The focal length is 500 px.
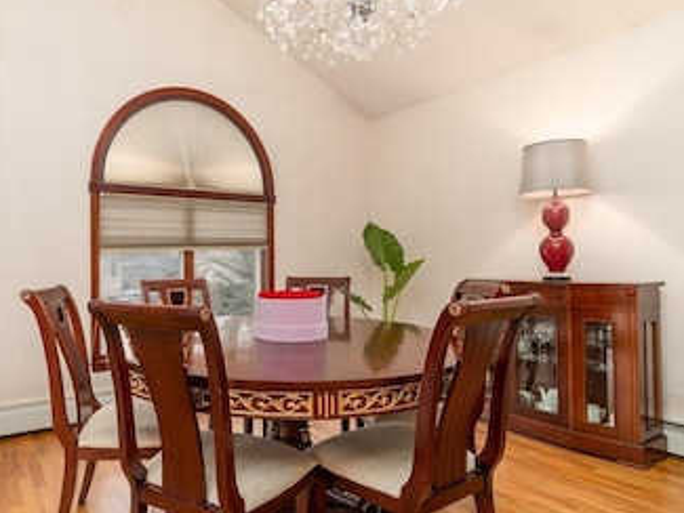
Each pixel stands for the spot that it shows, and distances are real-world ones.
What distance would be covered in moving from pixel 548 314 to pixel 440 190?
1442mm

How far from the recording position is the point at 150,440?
5.50ft

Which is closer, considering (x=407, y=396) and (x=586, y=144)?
(x=407, y=396)

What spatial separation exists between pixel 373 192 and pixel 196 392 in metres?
3.58

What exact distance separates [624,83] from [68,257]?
353cm

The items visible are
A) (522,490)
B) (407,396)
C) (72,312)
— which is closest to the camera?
(407,396)

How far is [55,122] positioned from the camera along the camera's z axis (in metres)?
3.00

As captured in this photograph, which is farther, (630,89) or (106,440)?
(630,89)

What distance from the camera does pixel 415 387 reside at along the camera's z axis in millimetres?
1485

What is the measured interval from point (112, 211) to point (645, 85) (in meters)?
3.29

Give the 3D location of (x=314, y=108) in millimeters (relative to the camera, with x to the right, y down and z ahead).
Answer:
(-301, -1292, 4475)

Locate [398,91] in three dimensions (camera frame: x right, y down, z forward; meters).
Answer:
(0.39, -1.35, 4.35)

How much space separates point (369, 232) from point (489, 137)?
111cm

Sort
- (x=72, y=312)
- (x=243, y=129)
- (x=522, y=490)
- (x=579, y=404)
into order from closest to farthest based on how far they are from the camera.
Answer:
(x=72, y=312), (x=522, y=490), (x=579, y=404), (x=243, y=129)

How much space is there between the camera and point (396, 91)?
14.3 ft

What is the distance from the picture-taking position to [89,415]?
1.89 metres

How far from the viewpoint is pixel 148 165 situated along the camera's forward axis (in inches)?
135

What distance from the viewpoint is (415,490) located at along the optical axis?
137cm

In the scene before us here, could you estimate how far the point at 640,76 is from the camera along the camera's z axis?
325 centimetres

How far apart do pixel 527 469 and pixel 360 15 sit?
2294 mm

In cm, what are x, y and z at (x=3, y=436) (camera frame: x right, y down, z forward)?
(-206, 109, 266)

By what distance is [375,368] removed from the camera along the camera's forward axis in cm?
151

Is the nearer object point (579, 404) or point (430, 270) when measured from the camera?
point (579, 404)
